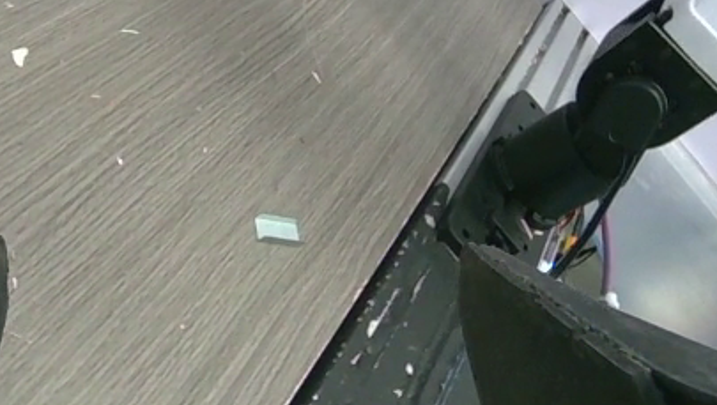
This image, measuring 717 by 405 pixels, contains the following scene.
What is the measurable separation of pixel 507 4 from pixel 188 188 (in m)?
0.44

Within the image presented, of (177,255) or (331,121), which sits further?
(331,121)

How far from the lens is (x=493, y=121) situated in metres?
0.58

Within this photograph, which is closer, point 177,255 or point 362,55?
point 177,255

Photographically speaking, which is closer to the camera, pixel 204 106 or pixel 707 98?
pixel 204 106

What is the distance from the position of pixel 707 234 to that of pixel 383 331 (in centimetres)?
47.4

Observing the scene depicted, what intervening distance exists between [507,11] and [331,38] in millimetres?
257

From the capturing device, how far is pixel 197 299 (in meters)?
0.33

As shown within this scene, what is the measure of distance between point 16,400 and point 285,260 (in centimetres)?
15.0

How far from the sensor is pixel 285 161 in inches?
15.88

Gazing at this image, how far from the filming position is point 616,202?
0.65 metres

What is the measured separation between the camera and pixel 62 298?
0.924 ft

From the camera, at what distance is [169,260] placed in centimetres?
32.4

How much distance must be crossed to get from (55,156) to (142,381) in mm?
99

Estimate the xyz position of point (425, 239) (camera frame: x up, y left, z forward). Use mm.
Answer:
(-21, -37, 457)

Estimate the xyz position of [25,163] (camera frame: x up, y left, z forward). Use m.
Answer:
(0.016, 0.135, 0.294)

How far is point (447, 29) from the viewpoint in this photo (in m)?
0.60

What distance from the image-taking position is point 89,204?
1.010 ft

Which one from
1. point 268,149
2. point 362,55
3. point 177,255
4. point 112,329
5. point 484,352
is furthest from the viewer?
point 362,55

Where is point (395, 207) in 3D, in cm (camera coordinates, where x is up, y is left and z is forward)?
(-0.3, -2.0, 45.2)

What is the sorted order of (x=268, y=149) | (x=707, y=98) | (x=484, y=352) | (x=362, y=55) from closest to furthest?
(x=484, y=352) < (x=268, y=149) < (x=707, y=98) < (x=362, y=55)

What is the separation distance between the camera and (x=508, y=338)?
126 mm

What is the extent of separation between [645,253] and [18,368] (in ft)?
1.71
